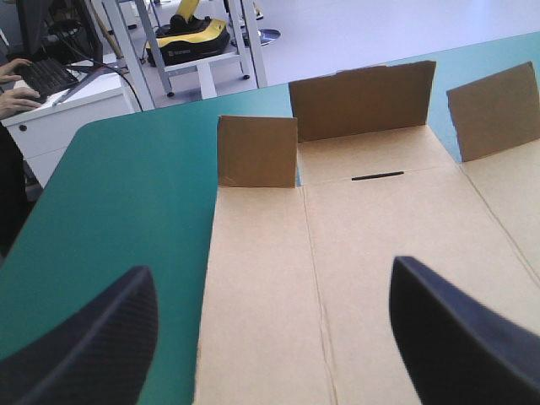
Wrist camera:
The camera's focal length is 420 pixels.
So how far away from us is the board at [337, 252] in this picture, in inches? Maybe 15.4 in.
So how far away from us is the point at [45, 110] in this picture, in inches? Maybe 52.9 in.
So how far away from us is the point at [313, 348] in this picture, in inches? Maybe 12.5 in.
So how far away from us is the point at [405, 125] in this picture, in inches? Maybe 21.6 in.
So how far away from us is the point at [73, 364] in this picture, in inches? Maybe 2.9 in.
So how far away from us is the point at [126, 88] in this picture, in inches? Maybe 59.2 in.
